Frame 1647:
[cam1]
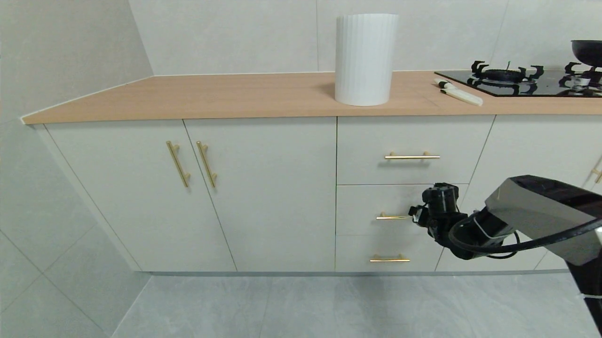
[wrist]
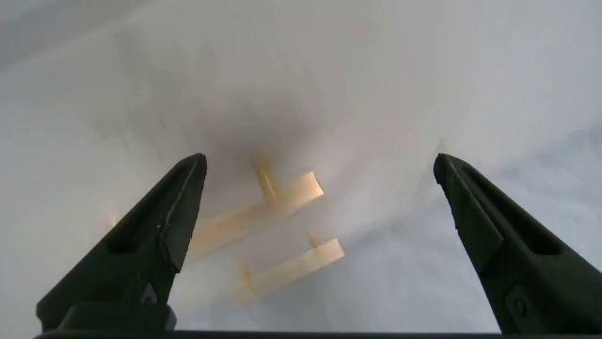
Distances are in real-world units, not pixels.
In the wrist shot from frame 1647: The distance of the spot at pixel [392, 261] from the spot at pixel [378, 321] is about 4in.
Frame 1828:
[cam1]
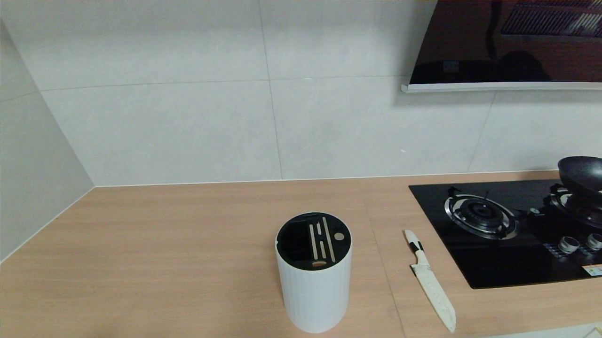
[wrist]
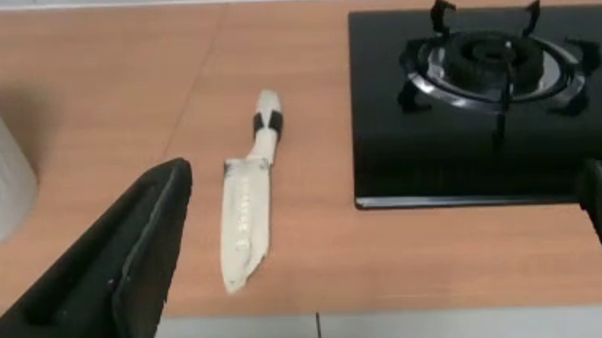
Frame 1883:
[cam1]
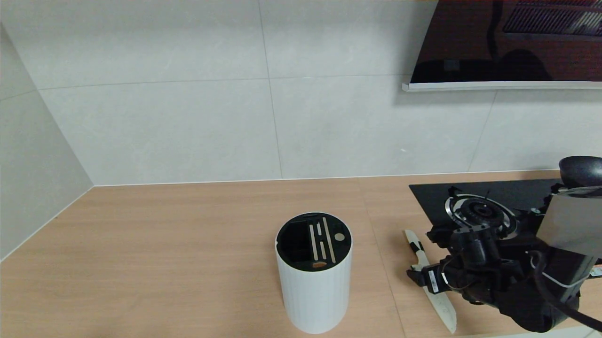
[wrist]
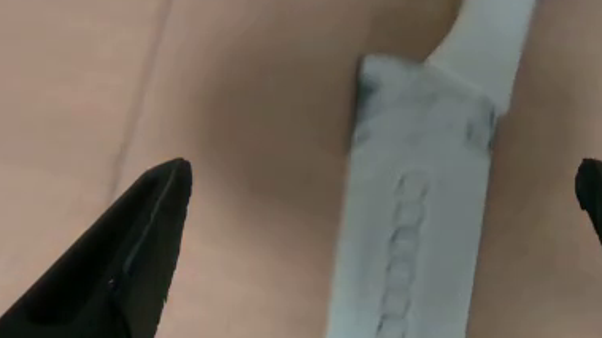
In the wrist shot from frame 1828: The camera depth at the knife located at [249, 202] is 19in.
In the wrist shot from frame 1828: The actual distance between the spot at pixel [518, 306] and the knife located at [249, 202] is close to 10in.
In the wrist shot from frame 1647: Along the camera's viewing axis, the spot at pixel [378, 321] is 22in out.
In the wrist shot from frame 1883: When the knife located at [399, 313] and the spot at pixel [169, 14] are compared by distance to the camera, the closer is the knife located at [399, 313].
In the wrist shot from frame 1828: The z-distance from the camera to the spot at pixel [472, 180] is 19in.
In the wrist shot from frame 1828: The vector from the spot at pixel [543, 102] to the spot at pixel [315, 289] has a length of 14in.
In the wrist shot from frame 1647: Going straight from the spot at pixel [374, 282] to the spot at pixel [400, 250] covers 3in.
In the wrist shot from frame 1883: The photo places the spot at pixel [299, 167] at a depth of 8in.
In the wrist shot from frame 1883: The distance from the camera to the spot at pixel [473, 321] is 7in.
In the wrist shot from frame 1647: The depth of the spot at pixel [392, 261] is 23in.
